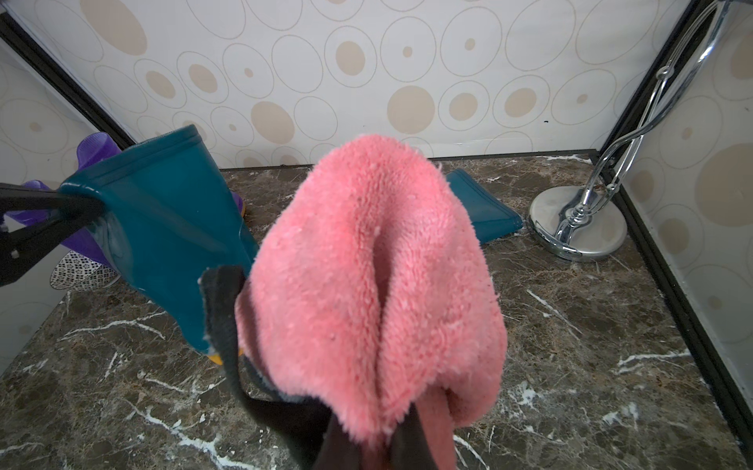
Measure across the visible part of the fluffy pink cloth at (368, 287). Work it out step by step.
Real size ≈ 9.1 cm
Endpoints: (275, 223), (500, 377)
Apparent size = √((500 − 275)² + (377 − 223)²) = 273 px
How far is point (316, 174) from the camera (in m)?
0.089
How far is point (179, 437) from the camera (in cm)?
37.9
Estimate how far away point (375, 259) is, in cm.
8.6
